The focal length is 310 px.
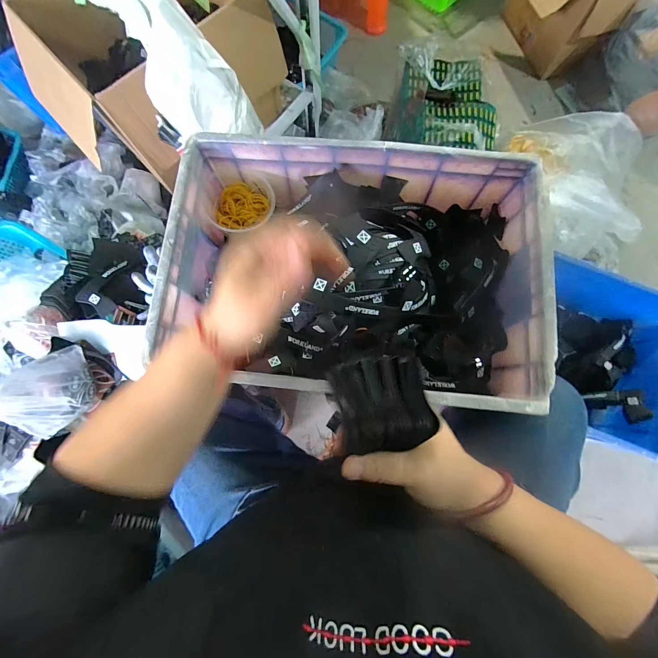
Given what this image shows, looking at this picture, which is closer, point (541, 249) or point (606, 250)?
point (541, 249)

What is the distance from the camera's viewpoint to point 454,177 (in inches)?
18.61

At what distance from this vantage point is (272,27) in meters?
0.653

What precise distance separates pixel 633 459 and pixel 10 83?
183.0 cm

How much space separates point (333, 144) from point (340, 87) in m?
0.787

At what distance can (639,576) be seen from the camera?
23.5 centimetres

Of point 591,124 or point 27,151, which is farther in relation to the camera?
point 27,151

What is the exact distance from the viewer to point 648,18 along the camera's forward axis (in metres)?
0.849

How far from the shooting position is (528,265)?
0.423 m

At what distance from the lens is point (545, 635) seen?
21.4cm

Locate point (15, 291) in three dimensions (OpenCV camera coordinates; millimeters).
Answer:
(-701, -85, 682)

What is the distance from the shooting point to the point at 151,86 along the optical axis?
479 millimetres

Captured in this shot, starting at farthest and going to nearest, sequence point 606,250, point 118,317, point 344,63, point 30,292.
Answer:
point 344,63 → point 606,250 → point 30,292 → point 118,317

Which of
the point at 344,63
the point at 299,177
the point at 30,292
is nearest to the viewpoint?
the point at 299,177

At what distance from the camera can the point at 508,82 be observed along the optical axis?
102.6 cm

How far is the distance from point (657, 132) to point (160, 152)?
1.371 meters

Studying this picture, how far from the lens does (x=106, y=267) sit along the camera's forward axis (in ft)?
1.953

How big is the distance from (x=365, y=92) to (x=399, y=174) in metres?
0.744

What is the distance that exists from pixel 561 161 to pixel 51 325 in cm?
121.5

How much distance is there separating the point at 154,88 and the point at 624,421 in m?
1.154

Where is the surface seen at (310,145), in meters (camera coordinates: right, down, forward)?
(-0.027, -0.264, 0.440)

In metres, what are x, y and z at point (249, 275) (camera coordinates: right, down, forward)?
(-0.057, -0.038, 0.217)

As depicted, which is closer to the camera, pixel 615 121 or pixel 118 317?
pixel 118 317
